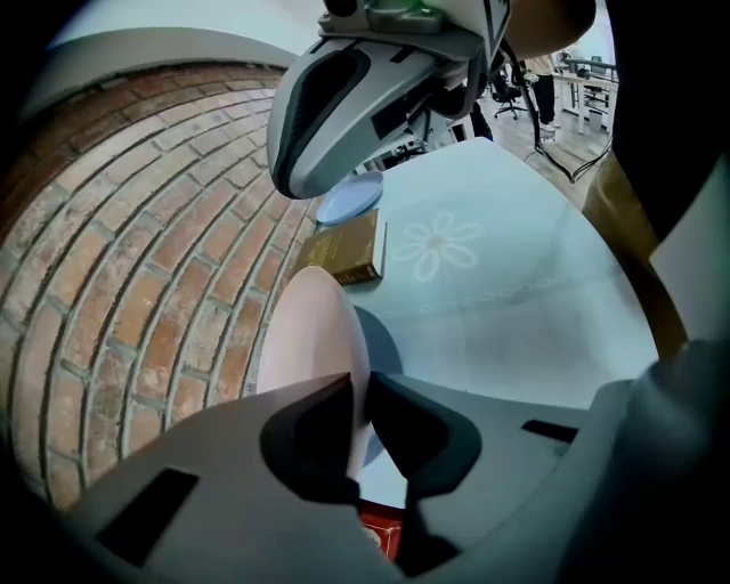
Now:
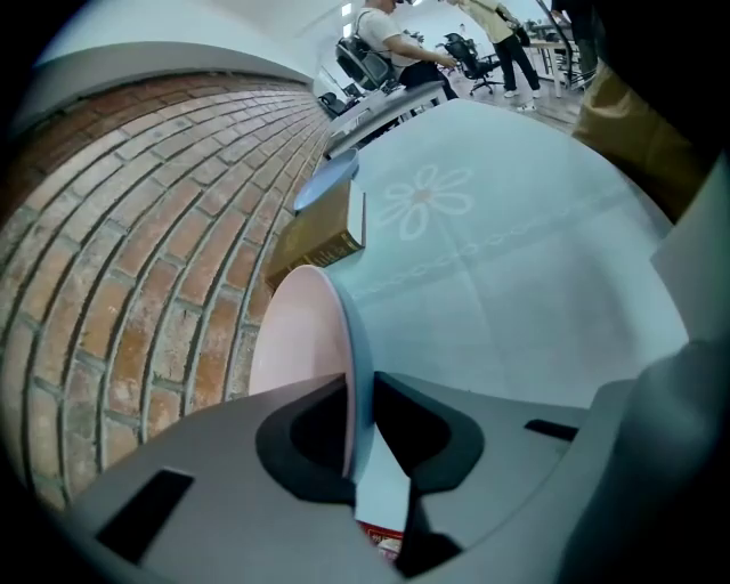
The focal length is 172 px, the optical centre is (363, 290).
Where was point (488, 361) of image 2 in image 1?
[464, 384]
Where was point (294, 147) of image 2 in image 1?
hidden
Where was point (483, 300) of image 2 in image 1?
[467, 341]
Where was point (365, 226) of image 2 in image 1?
[384, 257]
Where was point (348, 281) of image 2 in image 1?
[365, 303]
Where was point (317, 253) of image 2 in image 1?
[342, 275]
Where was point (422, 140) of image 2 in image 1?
[445, 181]
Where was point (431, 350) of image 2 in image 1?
[425, 371]
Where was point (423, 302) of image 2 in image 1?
[425, 335]
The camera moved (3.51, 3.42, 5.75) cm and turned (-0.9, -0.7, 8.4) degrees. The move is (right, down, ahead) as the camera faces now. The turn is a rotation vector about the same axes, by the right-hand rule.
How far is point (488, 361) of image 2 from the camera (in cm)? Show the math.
In image 1: (464, 384)
Lens distortion: too large to triangulate
Depth by eye ≈ 12.1 cm
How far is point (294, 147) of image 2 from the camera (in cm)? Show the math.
In image 1: hidden, so can't triangulate
Depth by eye ≈ 69.1 cm
